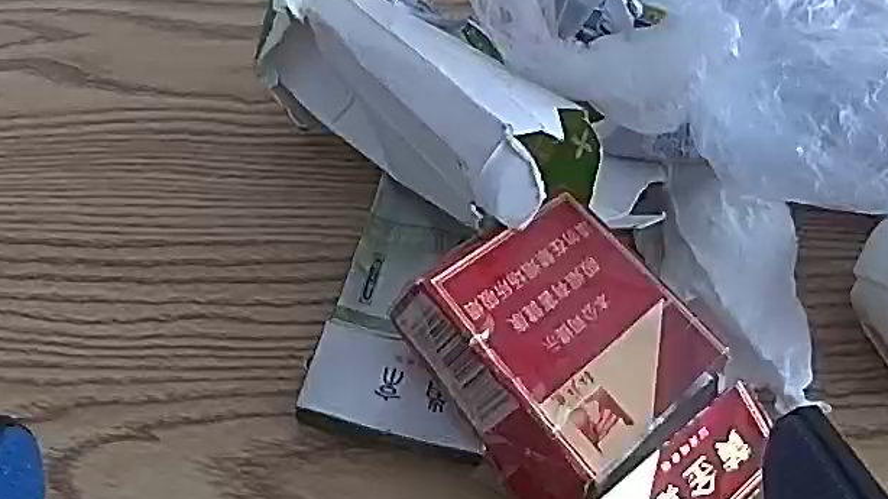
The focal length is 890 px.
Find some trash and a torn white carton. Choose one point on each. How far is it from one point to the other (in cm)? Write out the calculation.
Trash: pixel (587, 378), depth ~ 20.2 cm
Torn white carton: pixel (355, 64), depth ~ 24.3 cm
Difference in the image plane ~ 9.6 cm
Depth difference = 24.3 - 20.2 = 4.1 cm
Straight-line distance = sqrt(difference in the image plane**2 + depth difference**2) = sqrt(9.6**2 + 4.1**2) = 10.4 cm
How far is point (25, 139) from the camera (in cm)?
29.8
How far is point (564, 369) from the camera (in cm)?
20.2
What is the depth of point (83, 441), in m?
0.22
